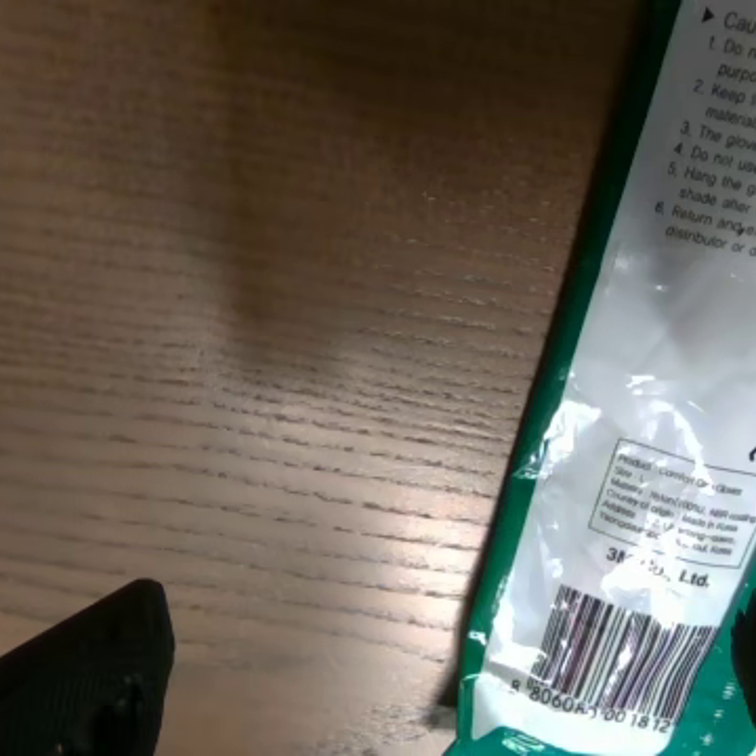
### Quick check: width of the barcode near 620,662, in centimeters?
3.6 cm

